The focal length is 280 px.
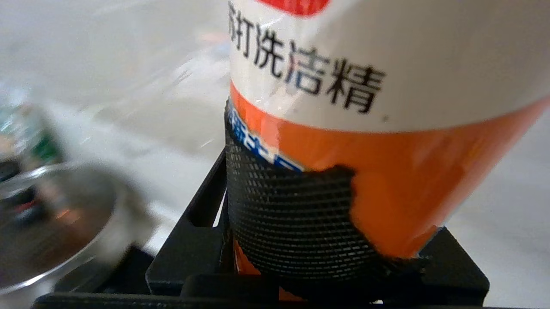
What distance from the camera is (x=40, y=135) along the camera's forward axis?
630 millimetres

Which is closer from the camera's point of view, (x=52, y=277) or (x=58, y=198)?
(x=52, y=277)

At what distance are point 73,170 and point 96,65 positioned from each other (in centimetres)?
24.1

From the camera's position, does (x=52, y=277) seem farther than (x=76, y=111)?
No

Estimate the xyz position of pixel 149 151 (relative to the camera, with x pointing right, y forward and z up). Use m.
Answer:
(-0.230, 0.510, 0.010)

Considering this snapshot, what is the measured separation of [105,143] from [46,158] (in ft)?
0.716

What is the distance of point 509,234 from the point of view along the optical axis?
0.939ft

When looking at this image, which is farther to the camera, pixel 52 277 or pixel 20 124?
pixel 20 124

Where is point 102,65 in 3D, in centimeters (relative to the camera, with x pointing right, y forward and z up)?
(-28.6, 45.8, 15.1)

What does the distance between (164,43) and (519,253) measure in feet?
1.626

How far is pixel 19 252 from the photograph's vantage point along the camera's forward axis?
1.426ft

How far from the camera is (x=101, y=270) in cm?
48.0

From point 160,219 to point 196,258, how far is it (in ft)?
1.884

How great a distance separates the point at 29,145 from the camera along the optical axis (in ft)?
2.068

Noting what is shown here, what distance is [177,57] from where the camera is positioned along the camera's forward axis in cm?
39.0

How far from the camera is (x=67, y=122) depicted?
57.6cm

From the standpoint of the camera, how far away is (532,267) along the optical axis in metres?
0.291
